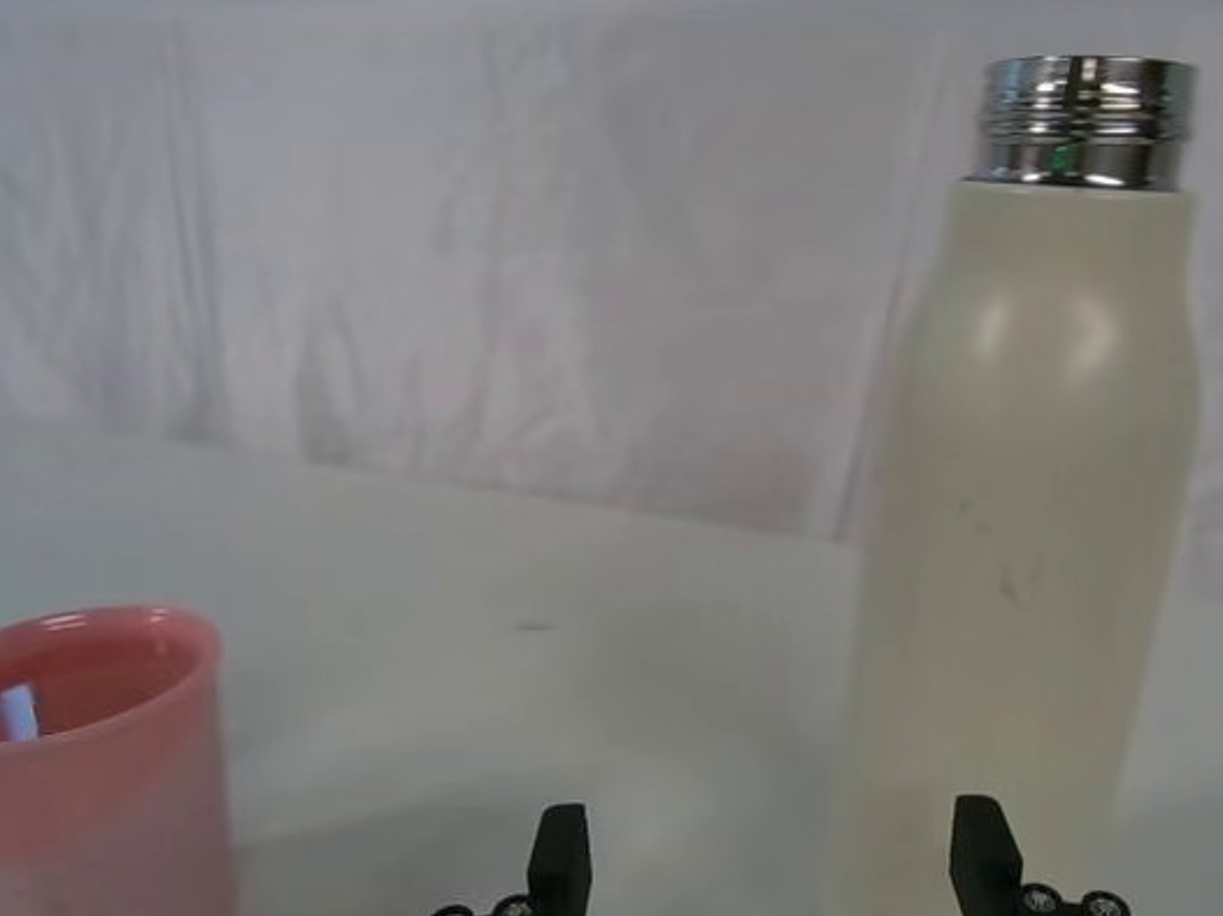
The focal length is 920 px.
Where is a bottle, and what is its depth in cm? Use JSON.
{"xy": [1035, 447], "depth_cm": 16.0}
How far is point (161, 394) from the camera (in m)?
0.747
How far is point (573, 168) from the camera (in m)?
0.586
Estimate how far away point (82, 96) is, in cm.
67.5
